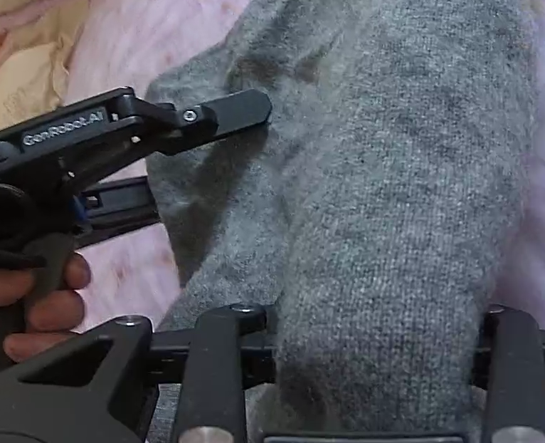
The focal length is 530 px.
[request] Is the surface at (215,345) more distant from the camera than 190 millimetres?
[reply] No.
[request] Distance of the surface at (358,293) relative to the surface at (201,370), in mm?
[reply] 38
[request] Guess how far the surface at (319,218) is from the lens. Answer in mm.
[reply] 122
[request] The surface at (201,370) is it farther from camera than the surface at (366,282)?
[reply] No.
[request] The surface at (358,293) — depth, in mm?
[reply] 104
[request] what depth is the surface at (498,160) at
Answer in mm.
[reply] 118
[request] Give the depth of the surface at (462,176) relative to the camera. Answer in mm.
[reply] 115
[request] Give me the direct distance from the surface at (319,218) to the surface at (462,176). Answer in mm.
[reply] 34
